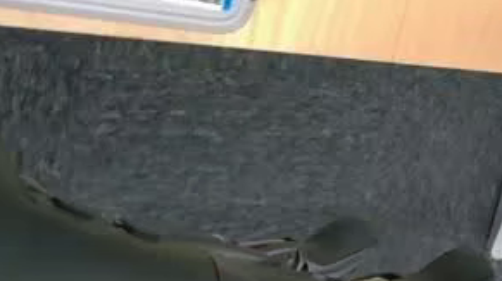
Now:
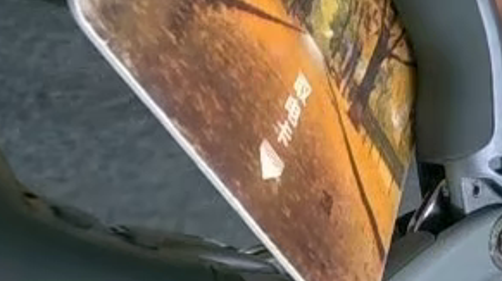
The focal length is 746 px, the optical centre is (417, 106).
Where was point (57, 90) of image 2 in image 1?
[206, 222]
